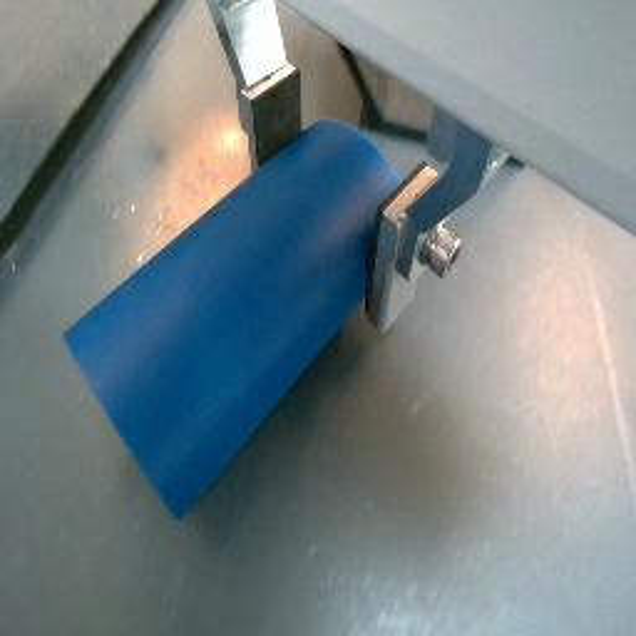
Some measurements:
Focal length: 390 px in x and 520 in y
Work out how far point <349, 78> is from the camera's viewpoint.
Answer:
23.0 cm
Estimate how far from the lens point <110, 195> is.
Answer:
17.9 cm
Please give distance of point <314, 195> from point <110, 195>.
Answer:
10.5 cm
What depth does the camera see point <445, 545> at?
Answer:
12.0 cm
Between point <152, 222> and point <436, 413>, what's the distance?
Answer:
13.4 cm
